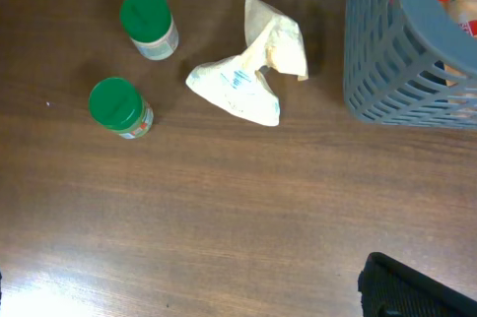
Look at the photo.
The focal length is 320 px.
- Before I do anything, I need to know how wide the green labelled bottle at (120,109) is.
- 6.2 centimeters
